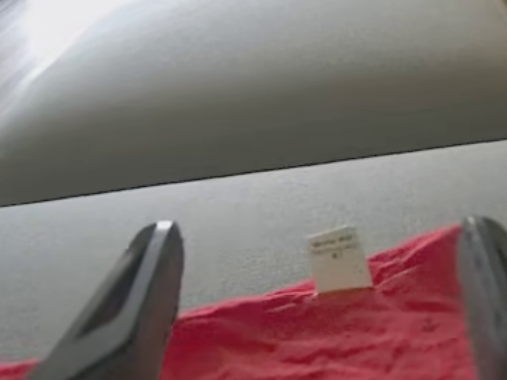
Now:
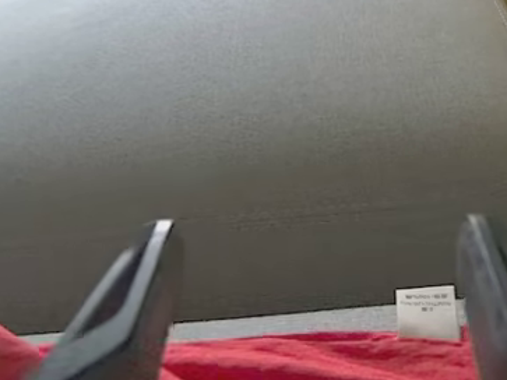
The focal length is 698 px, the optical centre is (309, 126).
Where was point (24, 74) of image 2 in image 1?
[134, 49]
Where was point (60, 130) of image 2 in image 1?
[168, 76]
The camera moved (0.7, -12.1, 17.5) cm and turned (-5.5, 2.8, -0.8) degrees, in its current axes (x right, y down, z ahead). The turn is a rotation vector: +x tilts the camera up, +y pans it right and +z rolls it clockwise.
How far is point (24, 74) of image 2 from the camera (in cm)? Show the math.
Match in image 1: (134, 49)
Lens distortion: small
Without the rotation = (134, 49) rotated by (5.5, -2.8, 0.8) degrees = (96, -24)
Parallax in y = -24 - 74 = -98 px
Pixels from centre = -24 - 126 = -150 px
Depth = (focal length * move down - pixels from centre * move ahead) / parallax = (698 * (-12.1) - (-150) * 17.5) / (-98) = (-8445.8 - (-2625)) / (-98) = -5820.8 / (-98) = 59.4 cm
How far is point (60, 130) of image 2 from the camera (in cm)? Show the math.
Match in image 1: (168, 76)
Lens distortion: small
Without the rotation = (168, 76) rotated by (5.5, -2.8, 0.8) degrees = (131, 5)
Parallax in y = 5 - 130 = -125 px
Pixels from centre = 5 - 126 = -121 px
Depth = (focal length * move down - pixels from centre * move ahead) / parallax = (698 * (-12.1) - (-121) * 17.5) / (-125) = (-8445.8 - (-2117.5)) / (-125) = -6328.3 / (-125) = 50.6 cm
